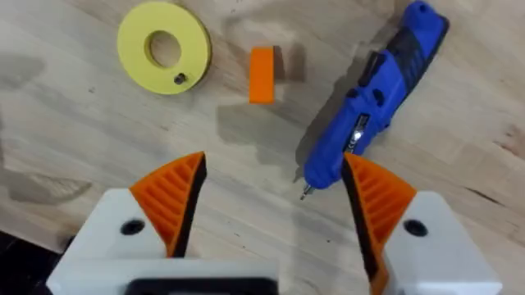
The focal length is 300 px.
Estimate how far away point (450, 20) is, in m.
0.299
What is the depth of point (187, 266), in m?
0.115
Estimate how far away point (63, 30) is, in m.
0.305
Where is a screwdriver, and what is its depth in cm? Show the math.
Location: (373, 103)
Endpoints: (351, 89), (392, 117)
Apparent span = sqrt((392 - 351)**2 + (117 - 89)**2) = 50 px
Real span ~ 5.0 cm
Distance = focal length * real span / apparent span = 300 * 5.0 / 50 = 30.0 cm
